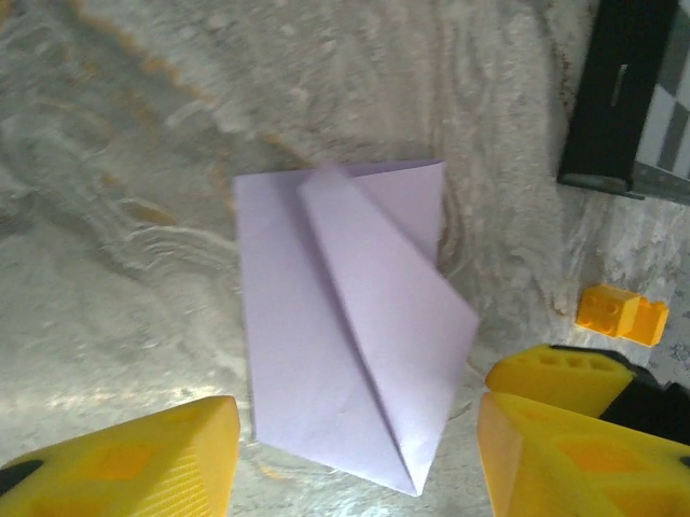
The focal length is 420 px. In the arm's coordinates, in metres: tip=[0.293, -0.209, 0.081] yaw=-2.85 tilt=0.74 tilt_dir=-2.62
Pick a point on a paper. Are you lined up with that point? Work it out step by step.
Paper: at (360, 334)
Where the gripper would land if lowered straight down: (225, 322)
Error right in the image ≈ 0.058 m
Error up in the image ≈ -0.023 m
Image right, in the arm's axes = (cos(yaw), sin(yaw)) = (cos(-2.85), sin(-2.85)) = (-0.958, -0.287)
Image up, in the arm's axes = (-sin(yaw), cos(yaw)) = (0.287, -0.958)
Move = error right · image right + error up · image up = 0.058 · (-0.958, -0.287) + (-0.023) · (0.287, -0.958) = (-0.062, 0.005) m
New position = tip + move = (0.293, -0.209) + (-0.062, 0.005) = (0.231, -0.204) m
Length of the move = √((-0.062)² + 0.005²) = 0.062 m
Lined up (within 0.02 m)? 0.062 ≥ 0.02, so no
